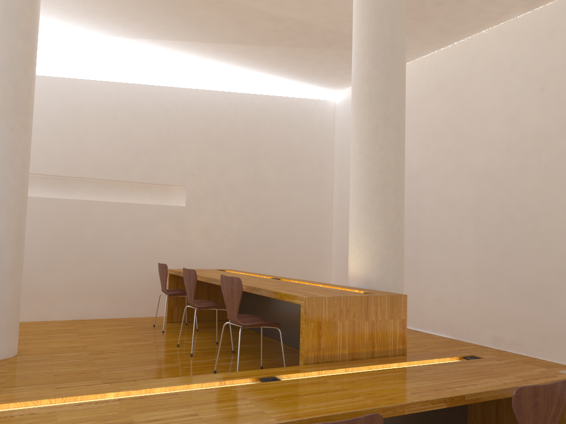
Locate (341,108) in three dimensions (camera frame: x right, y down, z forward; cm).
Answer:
(87, -153, 722)

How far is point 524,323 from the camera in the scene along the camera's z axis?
4368mm

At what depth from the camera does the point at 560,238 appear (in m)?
4.11

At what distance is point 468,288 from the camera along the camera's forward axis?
195 inches

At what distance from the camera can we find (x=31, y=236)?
5.45 m

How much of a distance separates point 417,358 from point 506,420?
66cm

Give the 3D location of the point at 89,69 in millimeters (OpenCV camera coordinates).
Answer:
(-2338, -1723, 5932)

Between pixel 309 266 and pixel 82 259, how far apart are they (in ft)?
10.00

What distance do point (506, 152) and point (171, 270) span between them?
369 cm

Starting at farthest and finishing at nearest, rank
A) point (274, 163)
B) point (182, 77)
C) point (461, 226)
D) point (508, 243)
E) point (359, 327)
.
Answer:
point (274, 163)
point (182, 77)
point (461, 226)
point (508, 243)
point (359, 327)

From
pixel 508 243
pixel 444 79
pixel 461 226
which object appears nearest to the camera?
pixel 508 243

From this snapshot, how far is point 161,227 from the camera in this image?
6.10m

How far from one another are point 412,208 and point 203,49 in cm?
310

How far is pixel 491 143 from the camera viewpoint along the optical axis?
15.8ft

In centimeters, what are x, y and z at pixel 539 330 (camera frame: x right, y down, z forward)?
(221, 103, 424)

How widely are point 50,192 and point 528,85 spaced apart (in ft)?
17.1

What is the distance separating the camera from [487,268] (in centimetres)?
475

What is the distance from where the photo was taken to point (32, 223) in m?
5.46

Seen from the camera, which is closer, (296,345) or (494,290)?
(296,345)

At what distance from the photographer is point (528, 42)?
449 cm

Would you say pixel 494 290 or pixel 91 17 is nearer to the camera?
pixel 494 290

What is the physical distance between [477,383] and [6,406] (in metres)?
2.17

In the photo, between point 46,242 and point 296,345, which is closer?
point 296,345
